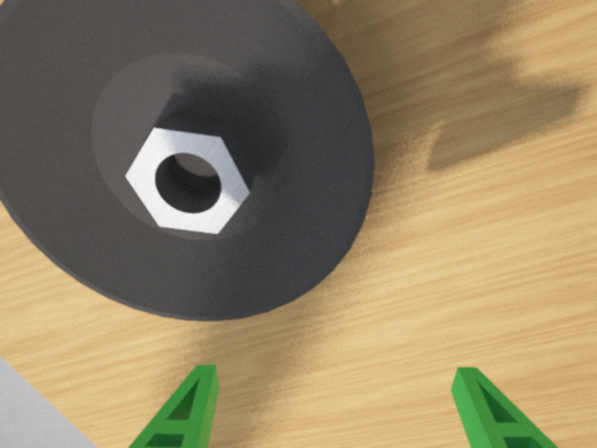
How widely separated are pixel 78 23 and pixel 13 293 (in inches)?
5.85

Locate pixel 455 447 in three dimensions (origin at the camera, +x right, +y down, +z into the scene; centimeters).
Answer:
(10.1, 14.4, 26.3)

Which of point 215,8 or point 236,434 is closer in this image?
point 215,8

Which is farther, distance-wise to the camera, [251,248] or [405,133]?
[251,248]

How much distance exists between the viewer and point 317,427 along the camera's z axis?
0.257m

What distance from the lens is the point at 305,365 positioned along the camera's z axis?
22.9cm

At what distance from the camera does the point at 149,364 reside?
234 mm

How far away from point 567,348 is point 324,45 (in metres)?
0.200

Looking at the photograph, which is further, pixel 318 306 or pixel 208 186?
pixel 318 306

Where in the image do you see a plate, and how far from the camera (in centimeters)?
(146, 72), 14.7 centimeters

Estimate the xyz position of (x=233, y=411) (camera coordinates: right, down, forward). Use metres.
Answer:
(-0.040, 0.116, 0.253)

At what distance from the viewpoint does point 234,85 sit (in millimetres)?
148

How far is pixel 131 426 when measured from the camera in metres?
0.265

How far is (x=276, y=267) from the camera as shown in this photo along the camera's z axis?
17.5cm

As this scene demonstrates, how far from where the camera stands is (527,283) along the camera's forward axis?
0.193 meters

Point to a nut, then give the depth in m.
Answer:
[179,195], 0.160 m

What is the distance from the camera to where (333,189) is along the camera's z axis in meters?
0.155

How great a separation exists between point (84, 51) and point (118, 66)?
1.1 cm

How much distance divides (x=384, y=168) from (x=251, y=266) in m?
0.071
